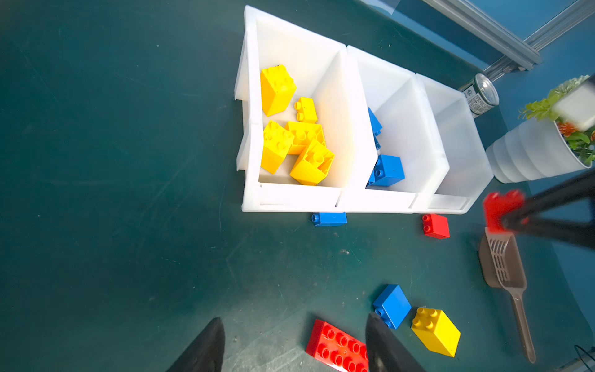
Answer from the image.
Are the camera and the spot at <268, 340> separated by more than 10cm? Answer: yes
Are the camera and the spot at <315, 21> separated by more than 63cm? Answer: no
Are the camera and the spot at <372, 128> separated by more than 57cm? Answer: no
Are the camera and the spot at <499, 111> separated by more than 47cm? Answer: yes
Are the camera and the spot at <408, 308> separated by more than 52cm? Answer: no
Are the camera and the spot at <222, 189> separated by more than 9.6cm? Answer: yes
Find the depth of the spot at <98, 356>. I need it in cm. Reply in plain English. Answer: Its depth is about 15cm.
How long would a straight line from the spot at <372, 128> to the spot at <98, 356> be? I need it in cm. Reply in plain English. Answer: Around 37cm, point to point.
